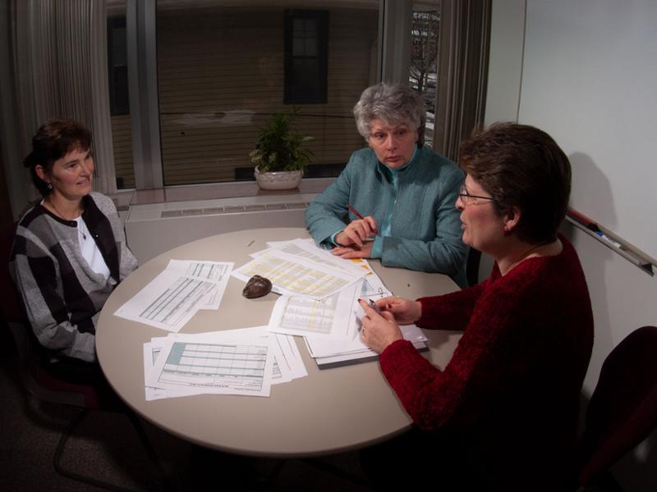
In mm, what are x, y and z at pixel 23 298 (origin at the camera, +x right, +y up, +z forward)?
(-943, -161, 1632)

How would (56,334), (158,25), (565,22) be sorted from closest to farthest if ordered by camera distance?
(56,334) < (565,22) < (158,25)

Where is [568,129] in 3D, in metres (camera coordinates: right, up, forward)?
(0.93, 0.45, 2.10)

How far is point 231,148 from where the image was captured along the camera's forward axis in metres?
3.59

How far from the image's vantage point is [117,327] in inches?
59.4

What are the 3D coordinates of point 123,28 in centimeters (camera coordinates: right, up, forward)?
(-117, 124, 302)

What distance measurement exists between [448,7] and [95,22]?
1.88 m

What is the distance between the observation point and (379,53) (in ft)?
11.3

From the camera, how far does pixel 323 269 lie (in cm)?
188

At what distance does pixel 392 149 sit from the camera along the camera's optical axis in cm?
207

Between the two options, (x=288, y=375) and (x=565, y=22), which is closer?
(x=288, y=375)

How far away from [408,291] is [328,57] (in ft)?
7.71

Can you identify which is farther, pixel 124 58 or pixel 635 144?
pixel 124 58

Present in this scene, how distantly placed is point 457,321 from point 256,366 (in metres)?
0.59

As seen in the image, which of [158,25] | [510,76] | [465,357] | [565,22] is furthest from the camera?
[158,25]

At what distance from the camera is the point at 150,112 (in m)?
3.16

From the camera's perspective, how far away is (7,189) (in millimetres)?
2712

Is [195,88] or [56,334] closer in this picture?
[56,334]

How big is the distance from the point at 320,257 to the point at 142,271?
642 mm

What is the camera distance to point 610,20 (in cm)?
183

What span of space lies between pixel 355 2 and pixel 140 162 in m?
1.72

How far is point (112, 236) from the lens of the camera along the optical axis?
2.01m

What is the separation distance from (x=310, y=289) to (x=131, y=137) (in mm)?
1999
